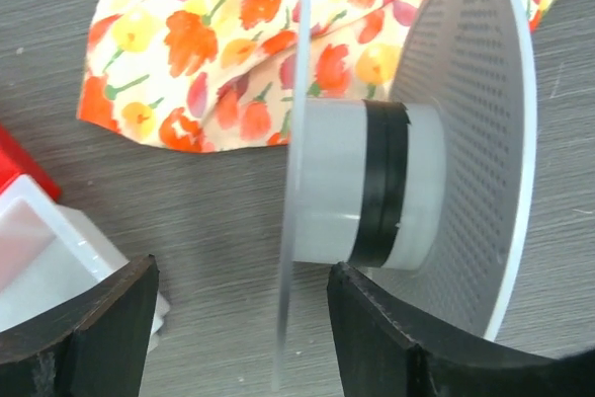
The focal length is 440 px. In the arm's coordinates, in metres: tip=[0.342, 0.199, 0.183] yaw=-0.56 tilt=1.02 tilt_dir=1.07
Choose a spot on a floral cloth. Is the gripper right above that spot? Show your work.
Floral cloth: at (187, 82)
Going straight down, the gripper lands at: (268, 277)
Offset right in the picture ≈ -0.054 m
Offset up in the picture ≈ 0.137 m
Picture right, in the arm's axes = (cos(yaw), sin(yaw)) = (cos(-0.56), sin(-0.56)) = (0.847, -0.531)
Picture up, in the arm's axes = (-sin(yaw), cos(yaw)) = (0.531, 0.847)
Move = offset right × picture right + offset up × picture up = -0.054 × (0.847, -0.531) + 0.137 × (0.531, 0.847) = (0.027, 0.145) m
New position = tip + move = (0.342, 0.199) + (0.027, 0.145) = (0.369, 0.344) m
Distance to move = √(0.027² + 0.145²) = 0.147 m
Lined up (within 0.02 m)? 0.147 ≥ 0.02, so no
